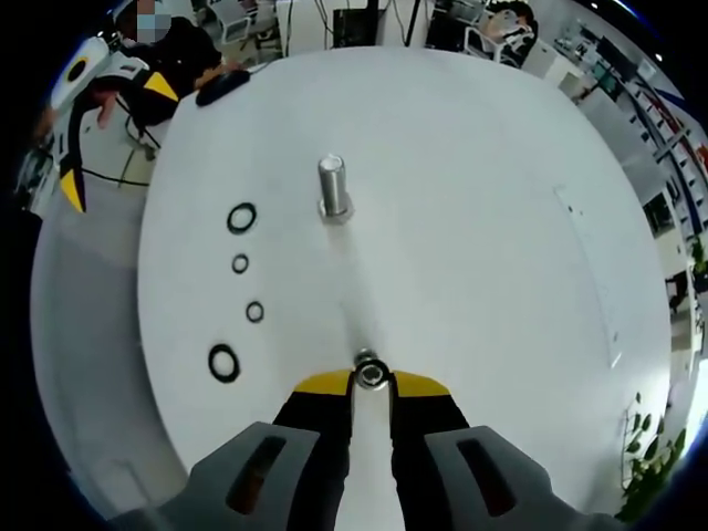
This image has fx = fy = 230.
Depth estimate for the small bolt seen at [370, 372], please. -> 4.7 in.
distance camera the surface at [188, 245] -> 7.7 in.
The surface at [492, 295] nearer to the lens than the surface at [456, 111]? -> Yep.
Estimate the true distance between the surface at [315, 167] and the small bolt seen at [370, 372]. -> 7.9 in.
Depth to the surface at [243, 165], please. -> 8.8 in.
hey which is further back, the surface at [205, 246] or the surface at [235, 122] -> The surface at [235, 122].
what depth is the surface at [315, 167] at -> 8.8 in.
Length of the straight line joining the surface at [456, 111] and the surface at [188, 245]? -> 15.4 in.
